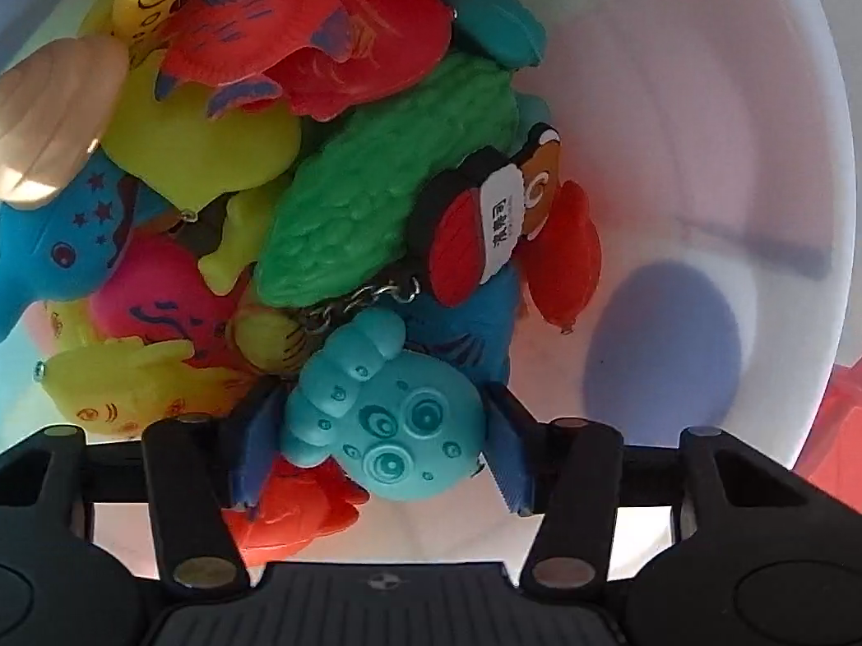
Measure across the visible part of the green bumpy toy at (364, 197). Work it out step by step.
Real span ≈ 6.1 cm
Opposite edges: (260, 299), (497, 67)
Span in pixels = √((497 − 260)² + (299 − 67)²) = 332 px
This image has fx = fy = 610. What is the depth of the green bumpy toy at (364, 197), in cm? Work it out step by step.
Distance from the camera = focal length × real span / span in pixels = 610 × 6.1 / 332 = 11.2 cm
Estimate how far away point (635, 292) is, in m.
0.131
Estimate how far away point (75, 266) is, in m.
0.095
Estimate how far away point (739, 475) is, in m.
0.076
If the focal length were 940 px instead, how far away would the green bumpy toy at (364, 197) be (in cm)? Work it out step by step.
Distance from the camera = focal length × real span / span in pixels = 940 × 6.1 / 332 = 17.3 cm
